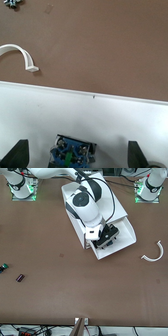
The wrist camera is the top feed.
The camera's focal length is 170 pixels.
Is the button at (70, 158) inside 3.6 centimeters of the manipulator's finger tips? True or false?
true
